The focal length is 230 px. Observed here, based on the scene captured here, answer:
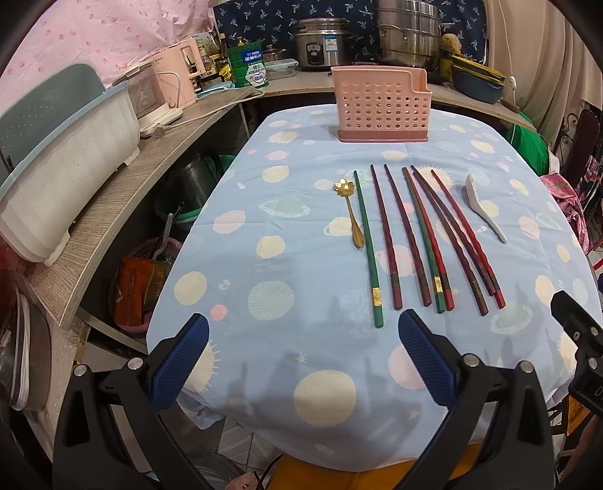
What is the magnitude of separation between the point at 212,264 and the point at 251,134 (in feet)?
2.376

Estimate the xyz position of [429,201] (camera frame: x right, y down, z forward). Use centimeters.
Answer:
(17.7, -6.0, 28.3)

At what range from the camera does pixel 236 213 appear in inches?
12.55

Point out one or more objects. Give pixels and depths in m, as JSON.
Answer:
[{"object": "green chopstick", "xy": [368, 247], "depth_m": 0.250}, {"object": "table", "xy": [234, 287], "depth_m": 0.244}]

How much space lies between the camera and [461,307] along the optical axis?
187 millimetres

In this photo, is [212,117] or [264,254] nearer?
[264,254]

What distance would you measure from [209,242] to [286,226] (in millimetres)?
106

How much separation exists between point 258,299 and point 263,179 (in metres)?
0.208

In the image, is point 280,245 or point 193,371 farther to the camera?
point 280,245

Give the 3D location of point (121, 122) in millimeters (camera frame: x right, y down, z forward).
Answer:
(-356, -242, 305)

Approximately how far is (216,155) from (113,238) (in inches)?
20.88

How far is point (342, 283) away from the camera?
0.751 feet

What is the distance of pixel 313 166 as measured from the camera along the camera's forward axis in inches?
14.44

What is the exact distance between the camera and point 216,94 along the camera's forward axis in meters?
0.634

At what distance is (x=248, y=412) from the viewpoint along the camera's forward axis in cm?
16.0

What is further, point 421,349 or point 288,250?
point 288,250

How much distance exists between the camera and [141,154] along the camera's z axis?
0.401 metres

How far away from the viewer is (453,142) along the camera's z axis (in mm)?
375
